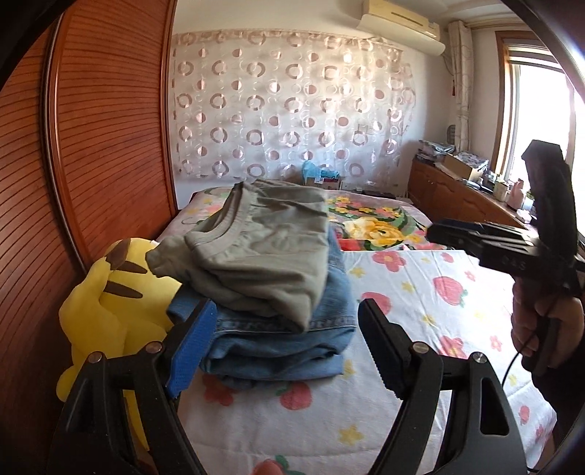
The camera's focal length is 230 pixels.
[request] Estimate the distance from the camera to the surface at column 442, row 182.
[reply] 1532mm
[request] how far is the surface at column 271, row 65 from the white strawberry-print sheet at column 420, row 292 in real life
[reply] 1890mm
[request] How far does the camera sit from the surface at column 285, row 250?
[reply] 220mm
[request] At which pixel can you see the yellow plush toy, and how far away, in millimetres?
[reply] column 106, row 303, 319mm
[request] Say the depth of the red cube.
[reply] not in this picture
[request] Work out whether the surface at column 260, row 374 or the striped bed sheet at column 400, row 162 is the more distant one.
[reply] no striped bed sheet visible
